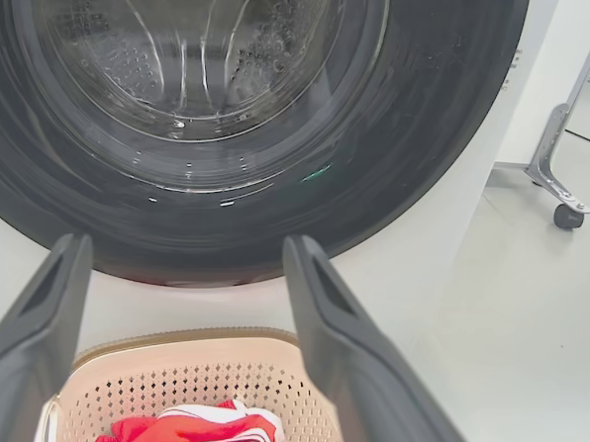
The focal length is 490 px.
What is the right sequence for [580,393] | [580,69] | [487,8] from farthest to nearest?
[580,69] > [580,393] > [487,8]

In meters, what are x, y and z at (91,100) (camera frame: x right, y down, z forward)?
(-0.173, -0.104, 0.391)

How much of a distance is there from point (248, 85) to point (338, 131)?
0.087 meters

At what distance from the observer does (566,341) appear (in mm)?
835

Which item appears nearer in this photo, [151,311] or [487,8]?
[487,8]

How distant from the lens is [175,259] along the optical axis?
431mm

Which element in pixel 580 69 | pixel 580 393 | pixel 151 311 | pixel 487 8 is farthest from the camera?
pixel 580 69

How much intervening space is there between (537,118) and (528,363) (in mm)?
617

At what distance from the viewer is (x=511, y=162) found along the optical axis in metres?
1.240

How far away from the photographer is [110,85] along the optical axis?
398mm

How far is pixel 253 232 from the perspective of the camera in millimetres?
437

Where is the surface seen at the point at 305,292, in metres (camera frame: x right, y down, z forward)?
(0.002, 0.013, 0.093)

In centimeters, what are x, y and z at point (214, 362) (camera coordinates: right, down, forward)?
(-8.6, 15.4, 52.2)

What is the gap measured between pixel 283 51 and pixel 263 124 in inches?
2.57

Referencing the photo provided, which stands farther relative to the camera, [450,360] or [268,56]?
[450,360]

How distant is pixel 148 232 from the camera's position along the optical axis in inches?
16.41

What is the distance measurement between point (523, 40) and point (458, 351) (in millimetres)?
486

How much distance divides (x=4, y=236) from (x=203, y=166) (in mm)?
205

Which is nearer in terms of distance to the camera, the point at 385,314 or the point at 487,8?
the point at 487,8

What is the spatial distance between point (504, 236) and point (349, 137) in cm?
76.6

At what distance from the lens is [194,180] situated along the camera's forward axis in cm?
42.8

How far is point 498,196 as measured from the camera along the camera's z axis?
123.9 centimetres

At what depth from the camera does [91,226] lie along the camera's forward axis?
401 mm
